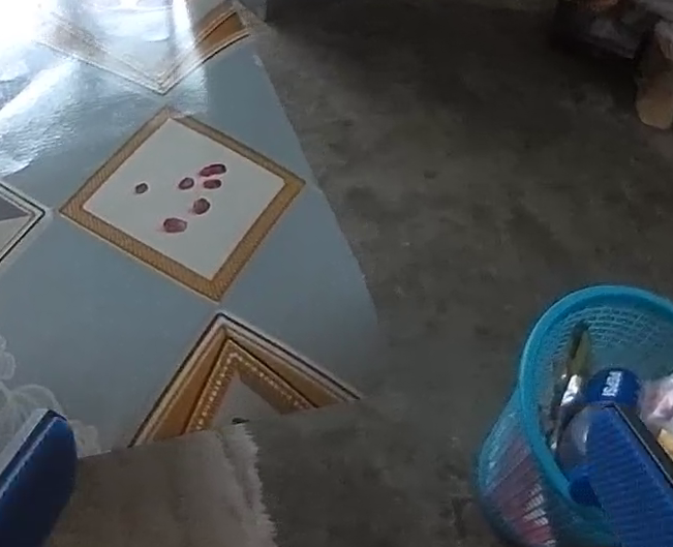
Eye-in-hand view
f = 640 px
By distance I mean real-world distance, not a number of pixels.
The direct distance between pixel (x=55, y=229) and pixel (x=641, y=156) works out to 1087 mm.
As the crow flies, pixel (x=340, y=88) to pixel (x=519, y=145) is 308 mm.
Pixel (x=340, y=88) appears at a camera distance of 1008 mm.
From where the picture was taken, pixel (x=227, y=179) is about 233 mm away.
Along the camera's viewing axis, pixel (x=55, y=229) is 206 mm out.
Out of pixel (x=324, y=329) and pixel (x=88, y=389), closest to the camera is pixel (x=88, y=389).
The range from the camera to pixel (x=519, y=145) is 1001 mm.
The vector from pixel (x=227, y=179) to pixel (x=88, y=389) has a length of 96 mm.
